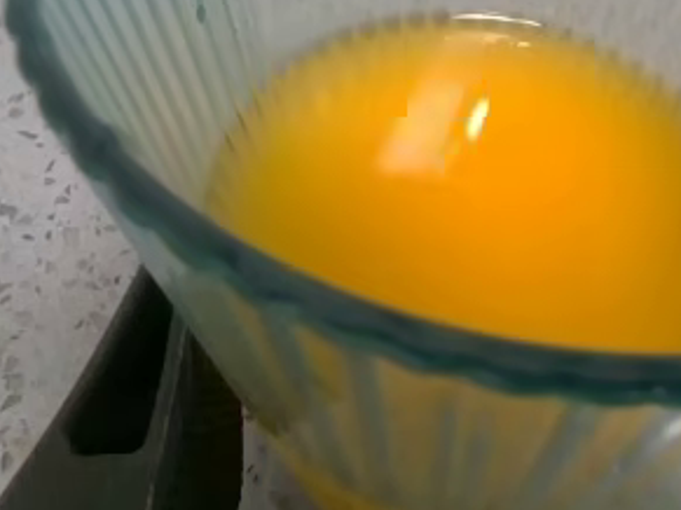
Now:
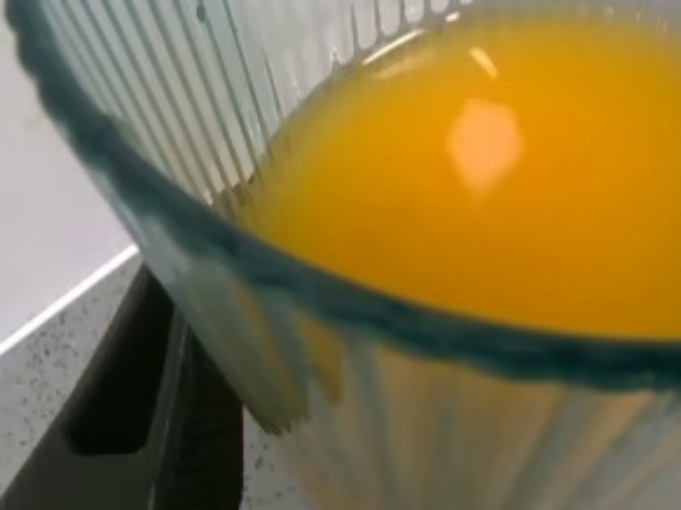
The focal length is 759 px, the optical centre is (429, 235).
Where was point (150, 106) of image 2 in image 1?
moved
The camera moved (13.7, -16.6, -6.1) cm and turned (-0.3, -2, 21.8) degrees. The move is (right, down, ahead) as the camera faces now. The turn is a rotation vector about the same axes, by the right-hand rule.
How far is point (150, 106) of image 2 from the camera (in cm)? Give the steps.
In image 1: it moved, so can't triangulate
Depth by eye ≈ 8.3 cm
